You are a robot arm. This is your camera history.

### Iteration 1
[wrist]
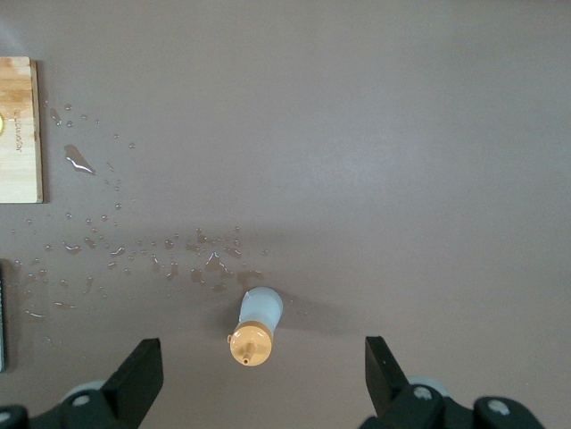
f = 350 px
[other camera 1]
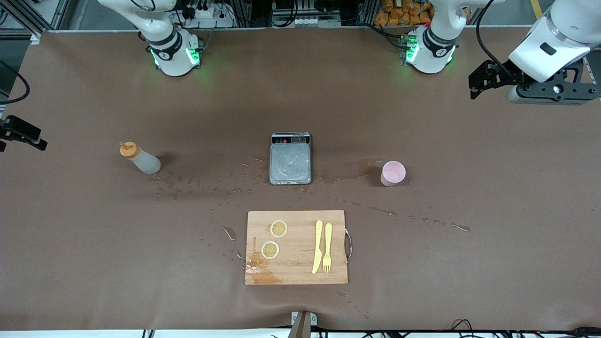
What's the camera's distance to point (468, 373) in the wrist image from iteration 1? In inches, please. Point (468, 373) in the wrist image from iteration 1 sits about 23.4 inches away.
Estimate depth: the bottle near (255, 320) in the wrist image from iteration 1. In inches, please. It's roughly 18.1 inches from the lens.

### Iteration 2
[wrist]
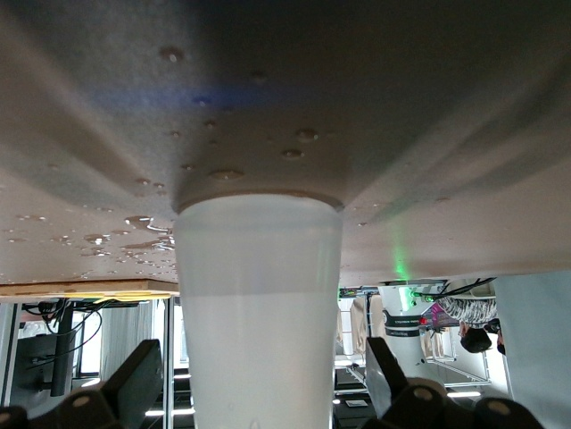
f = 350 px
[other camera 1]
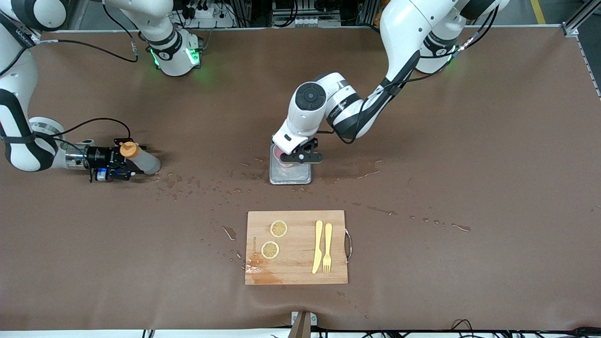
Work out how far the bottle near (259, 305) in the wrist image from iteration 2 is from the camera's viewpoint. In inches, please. Looks like 4.5 inches.
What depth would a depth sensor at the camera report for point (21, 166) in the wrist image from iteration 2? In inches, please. The camera is 3.5 inches from point (21, 166) in the wrist image from iteration 2.
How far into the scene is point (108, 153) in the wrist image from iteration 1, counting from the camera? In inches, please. I'd estimate 23.0 inches.
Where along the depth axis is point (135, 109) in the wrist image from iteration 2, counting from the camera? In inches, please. It's 2.6 inches away.
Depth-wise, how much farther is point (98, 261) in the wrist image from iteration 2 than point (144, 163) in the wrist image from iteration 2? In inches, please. Around 7.7 inches, I think.
